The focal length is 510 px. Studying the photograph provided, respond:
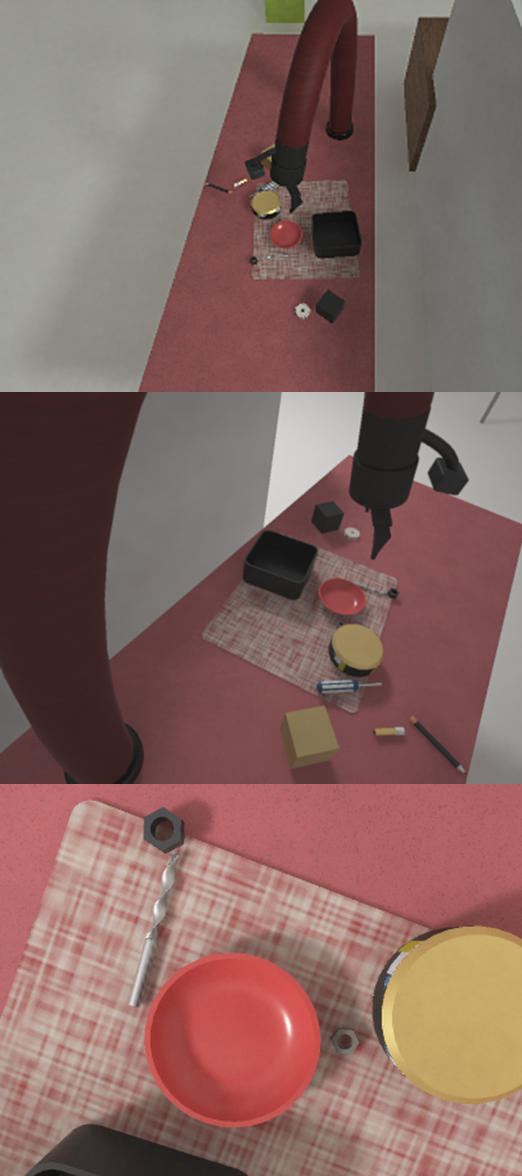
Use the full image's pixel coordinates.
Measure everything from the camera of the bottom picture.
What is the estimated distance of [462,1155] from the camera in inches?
11.05

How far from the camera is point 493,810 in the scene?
0.878ft

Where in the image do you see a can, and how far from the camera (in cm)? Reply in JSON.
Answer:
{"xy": [468, 1013], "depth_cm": 23.9}

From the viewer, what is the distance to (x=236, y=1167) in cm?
28.6

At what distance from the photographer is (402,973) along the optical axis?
9.46 inches

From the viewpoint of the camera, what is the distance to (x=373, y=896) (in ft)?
0.897

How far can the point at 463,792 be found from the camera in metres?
0.267

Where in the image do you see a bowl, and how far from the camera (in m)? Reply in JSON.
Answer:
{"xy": [232, 1040], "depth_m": 0.276}

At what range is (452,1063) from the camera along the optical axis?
0.242m

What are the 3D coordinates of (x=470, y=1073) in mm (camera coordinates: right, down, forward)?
(98, 44, 242)

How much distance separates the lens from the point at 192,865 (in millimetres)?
273

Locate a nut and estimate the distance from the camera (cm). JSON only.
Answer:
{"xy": [349, 1046], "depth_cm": 27.3}
